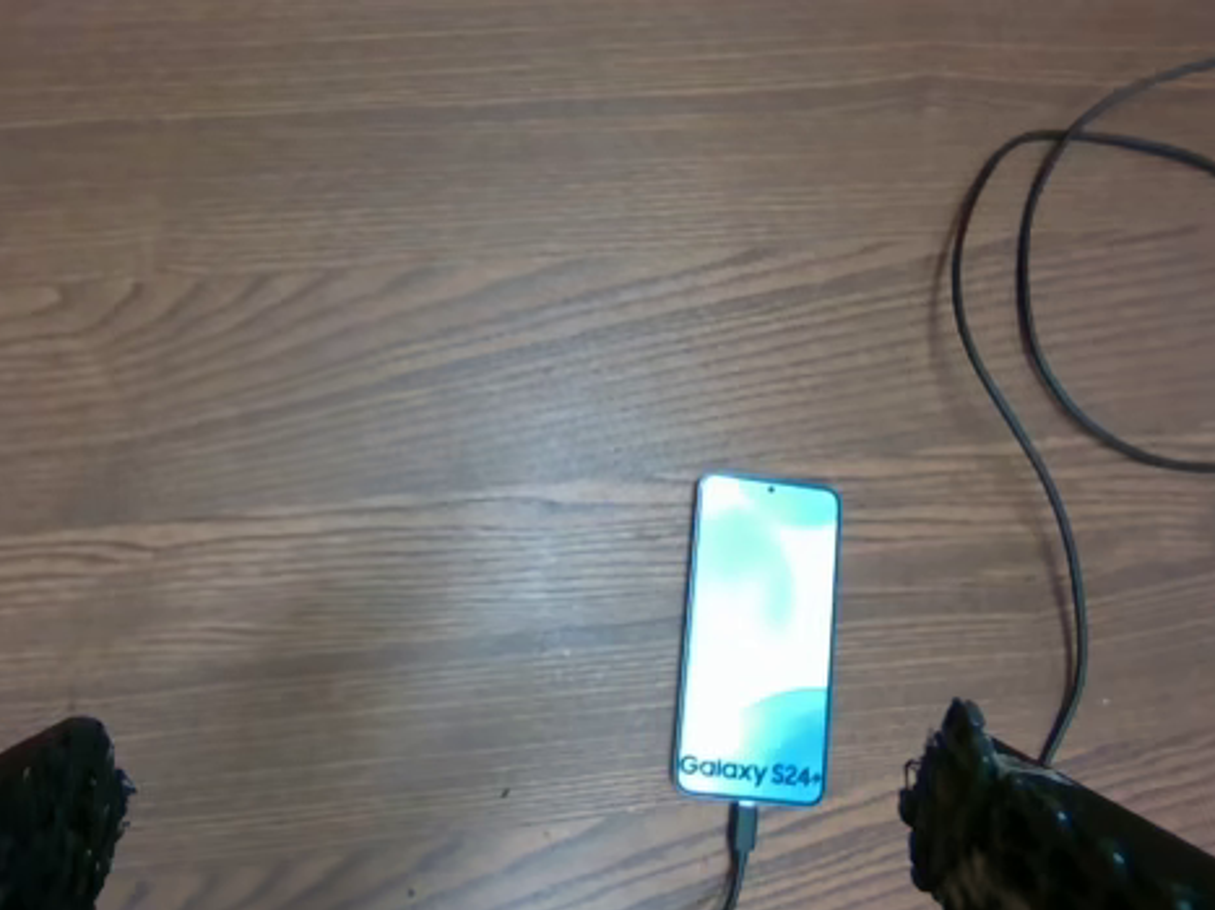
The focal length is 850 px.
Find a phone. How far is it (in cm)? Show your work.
Pixel: (753, 718)
Opposite edges: (747, 799), (775, 483)
Apparent size = √((775 - 747)² + (799 - 483)²) = 317 px
True size ≈ 15.6 cm
Depth = focal length × true size / apparent size = 850 × 15.6 / 317 = 41.8 cm
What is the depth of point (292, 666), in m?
0.401
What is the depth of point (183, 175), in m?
0.436
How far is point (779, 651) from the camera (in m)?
0.420
